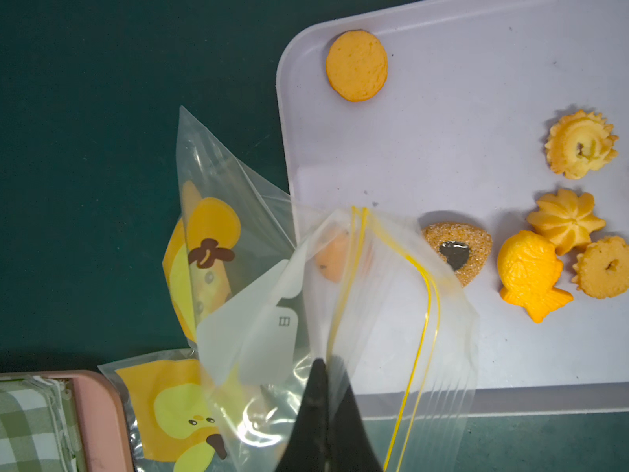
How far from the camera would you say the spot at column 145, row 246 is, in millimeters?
224
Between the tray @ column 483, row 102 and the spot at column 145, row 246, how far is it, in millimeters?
274
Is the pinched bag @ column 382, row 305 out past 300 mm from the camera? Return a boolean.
False
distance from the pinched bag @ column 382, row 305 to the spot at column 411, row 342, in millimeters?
34
